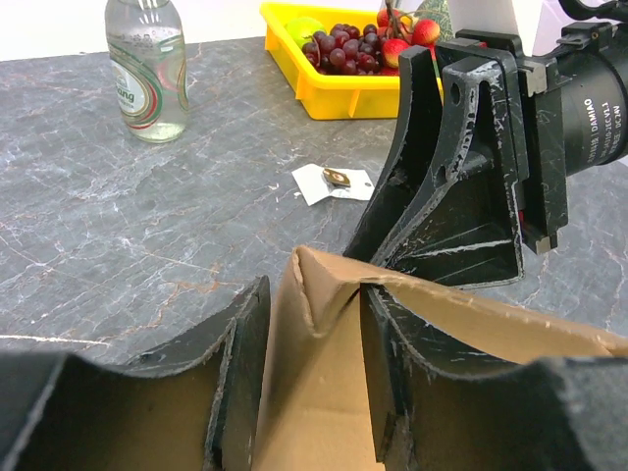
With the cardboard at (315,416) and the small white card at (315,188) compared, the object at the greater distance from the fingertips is the small white card.
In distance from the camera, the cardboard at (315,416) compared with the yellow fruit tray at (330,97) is closer.
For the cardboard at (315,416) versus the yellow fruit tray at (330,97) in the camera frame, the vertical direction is down.
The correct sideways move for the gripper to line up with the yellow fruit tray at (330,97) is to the right.
